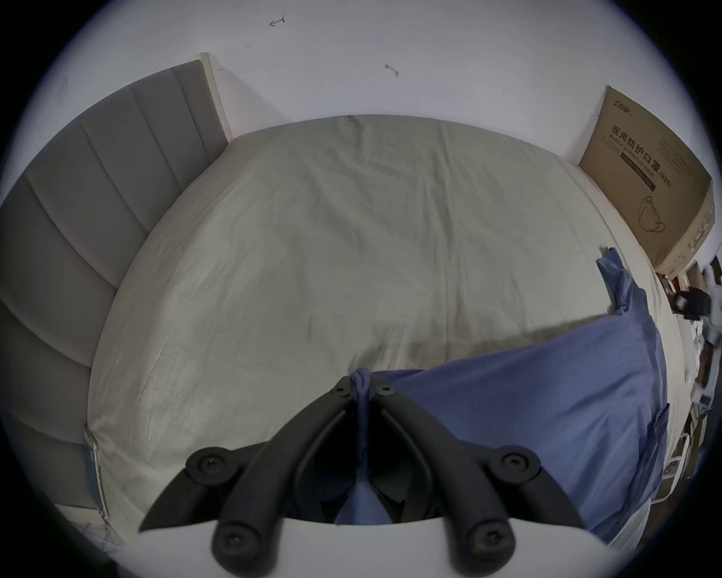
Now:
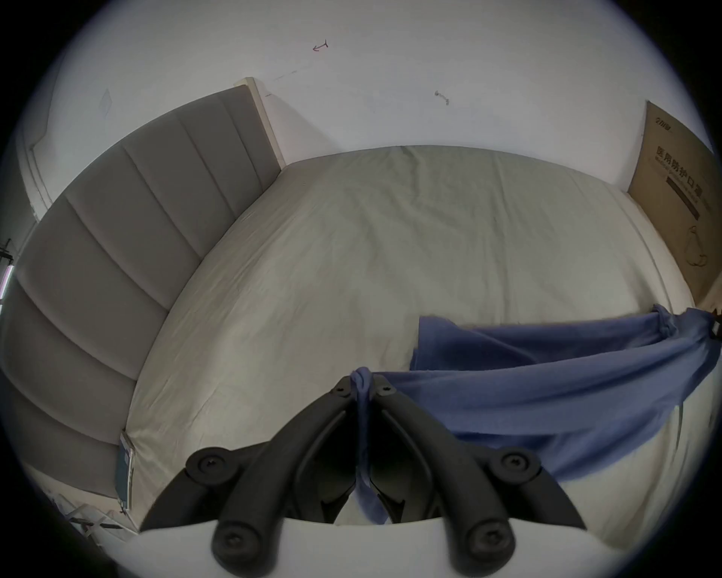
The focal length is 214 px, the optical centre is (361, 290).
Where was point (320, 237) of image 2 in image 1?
[263, 193]
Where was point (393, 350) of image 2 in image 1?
[335, 282]
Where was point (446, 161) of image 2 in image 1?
[392, 127]
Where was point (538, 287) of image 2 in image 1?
[481, 224]
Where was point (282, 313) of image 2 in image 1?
[224, 263]
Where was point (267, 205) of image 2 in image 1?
[213, 174]
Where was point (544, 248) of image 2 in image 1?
[487, 195]
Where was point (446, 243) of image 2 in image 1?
[387, 189]
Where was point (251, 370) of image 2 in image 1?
[195, 324]
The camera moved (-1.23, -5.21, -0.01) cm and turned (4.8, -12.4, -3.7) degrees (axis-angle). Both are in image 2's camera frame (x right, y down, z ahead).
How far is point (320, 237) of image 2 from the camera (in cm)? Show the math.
Same point in image 1: (263, 193)
Lens distortion: too large to triangulate
Depth ≈ 34.4 cm
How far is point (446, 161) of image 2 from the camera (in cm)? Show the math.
Same point in image 1: (392, 127)
Lens distortion: too large to triangulate
Depth ≈ 45.7 cm
